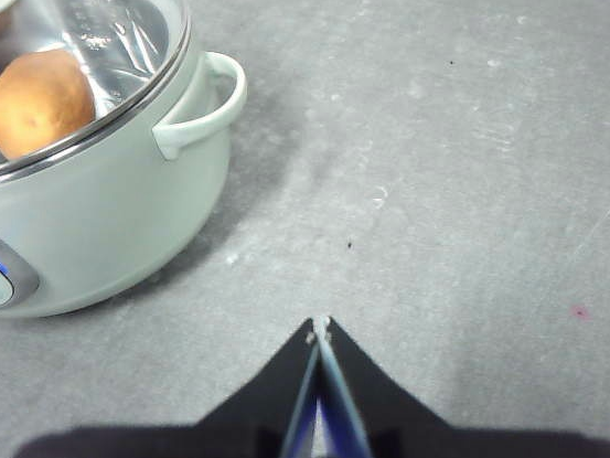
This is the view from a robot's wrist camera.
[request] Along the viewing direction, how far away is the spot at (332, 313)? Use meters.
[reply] approx. 0.333 m
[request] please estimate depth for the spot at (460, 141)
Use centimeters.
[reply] approx. 42.0 cm
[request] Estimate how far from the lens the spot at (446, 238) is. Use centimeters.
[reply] approx. 36.2 cm
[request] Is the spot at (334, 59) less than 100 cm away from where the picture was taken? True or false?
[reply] true
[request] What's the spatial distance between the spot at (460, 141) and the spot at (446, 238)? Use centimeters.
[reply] approx. 10.4 cm
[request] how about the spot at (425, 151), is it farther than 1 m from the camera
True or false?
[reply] false
